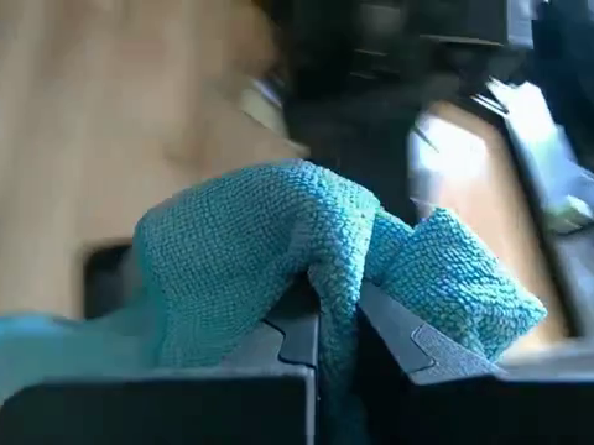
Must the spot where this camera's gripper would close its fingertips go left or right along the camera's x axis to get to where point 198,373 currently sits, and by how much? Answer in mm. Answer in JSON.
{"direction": "left", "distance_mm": 20}

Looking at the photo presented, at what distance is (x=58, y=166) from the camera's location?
24.4cm

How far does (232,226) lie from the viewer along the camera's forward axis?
0.101 metres

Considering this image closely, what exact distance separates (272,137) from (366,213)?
0.266 meters

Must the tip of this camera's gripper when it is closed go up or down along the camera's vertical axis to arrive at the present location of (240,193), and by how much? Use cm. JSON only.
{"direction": "up", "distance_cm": 2.6}

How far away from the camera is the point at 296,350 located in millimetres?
65

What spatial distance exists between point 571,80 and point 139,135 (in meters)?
1.083

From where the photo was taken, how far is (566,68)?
3.187 ft

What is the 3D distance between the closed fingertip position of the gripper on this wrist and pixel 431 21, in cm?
13.2

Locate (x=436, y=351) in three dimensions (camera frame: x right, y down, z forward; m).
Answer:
(0.023, 0.021, 0.065)

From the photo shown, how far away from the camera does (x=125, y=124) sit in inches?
10.99

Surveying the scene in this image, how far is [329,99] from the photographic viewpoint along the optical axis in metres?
0.169

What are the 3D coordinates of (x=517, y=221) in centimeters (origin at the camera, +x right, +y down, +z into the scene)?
(29.7, -0.1, 53.3)

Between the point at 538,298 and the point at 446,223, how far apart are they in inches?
18.53

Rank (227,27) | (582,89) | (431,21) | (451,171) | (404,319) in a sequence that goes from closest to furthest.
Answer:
(404,319), (431,21), (227,27), (451,171), (582,89)

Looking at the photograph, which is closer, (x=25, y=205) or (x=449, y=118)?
(x=25, y=205)

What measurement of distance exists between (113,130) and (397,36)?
0.648 ft

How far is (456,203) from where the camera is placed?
0.467 metres

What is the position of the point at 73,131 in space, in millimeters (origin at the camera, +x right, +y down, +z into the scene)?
(-143, -58, 257)

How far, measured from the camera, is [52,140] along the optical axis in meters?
0.248

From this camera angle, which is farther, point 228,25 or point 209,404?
point 228,25

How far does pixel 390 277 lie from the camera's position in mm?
97

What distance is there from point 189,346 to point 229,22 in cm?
36.2

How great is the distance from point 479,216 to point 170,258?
18.06 inches

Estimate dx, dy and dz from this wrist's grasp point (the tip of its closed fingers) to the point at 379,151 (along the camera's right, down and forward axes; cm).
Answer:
(2.2, -4.7, 5.3)

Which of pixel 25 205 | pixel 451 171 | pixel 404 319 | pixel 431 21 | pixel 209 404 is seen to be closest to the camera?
pixel 209 404
